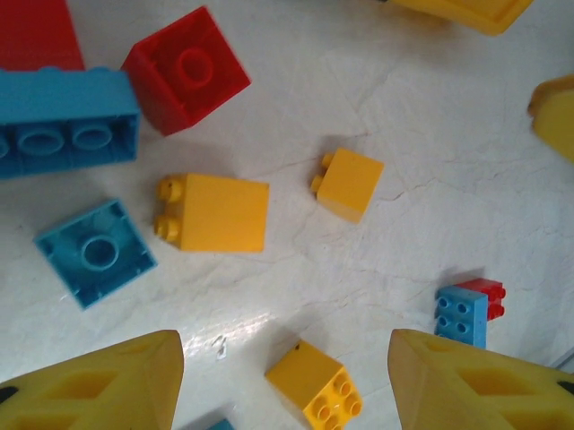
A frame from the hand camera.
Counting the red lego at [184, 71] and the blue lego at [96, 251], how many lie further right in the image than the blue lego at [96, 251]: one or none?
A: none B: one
B: one
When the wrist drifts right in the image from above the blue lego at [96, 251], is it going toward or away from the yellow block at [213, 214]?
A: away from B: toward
B: toward
